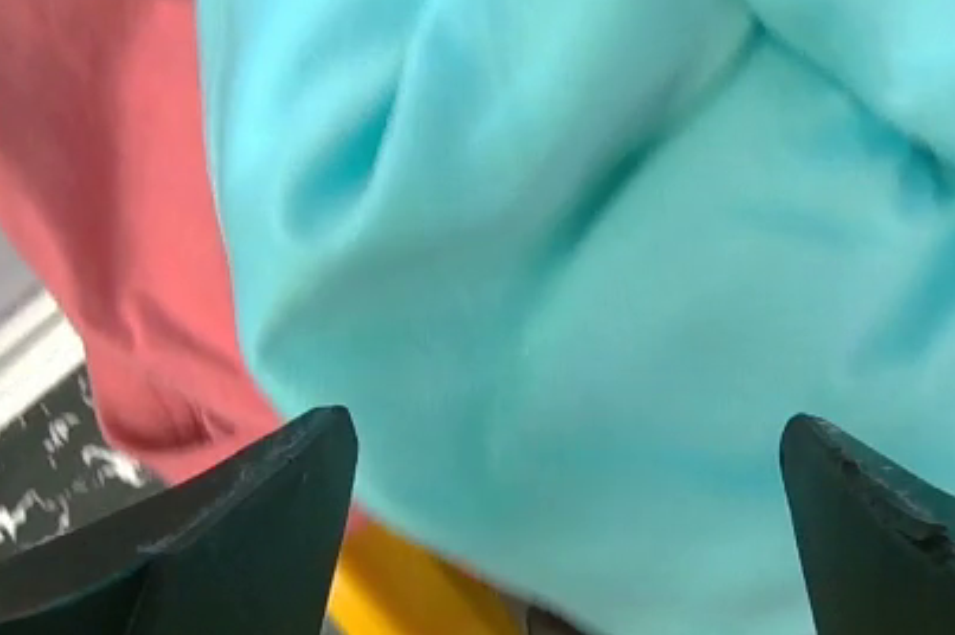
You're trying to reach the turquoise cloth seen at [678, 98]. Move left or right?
Right
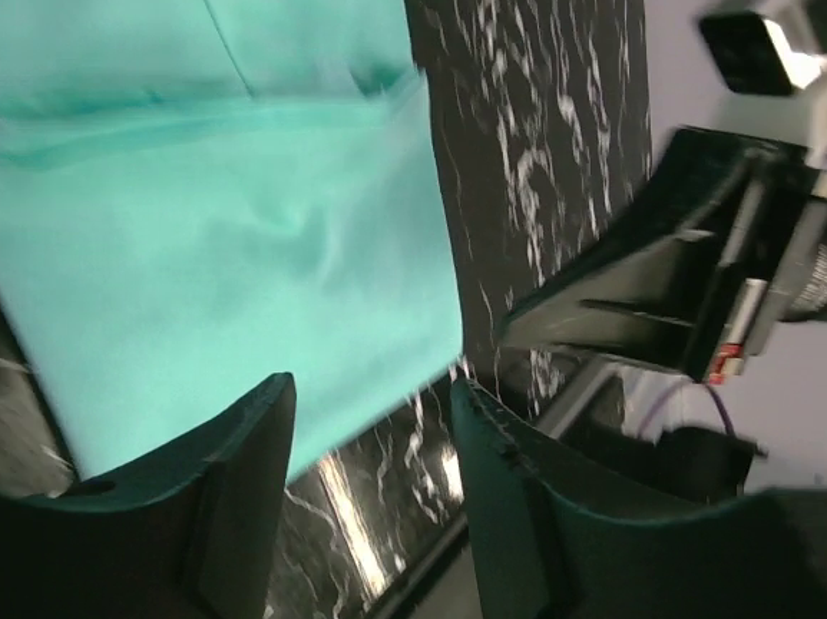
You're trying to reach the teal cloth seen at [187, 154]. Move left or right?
Left
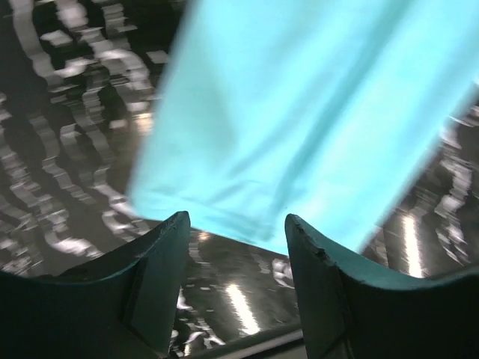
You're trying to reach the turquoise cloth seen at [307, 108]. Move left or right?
Right
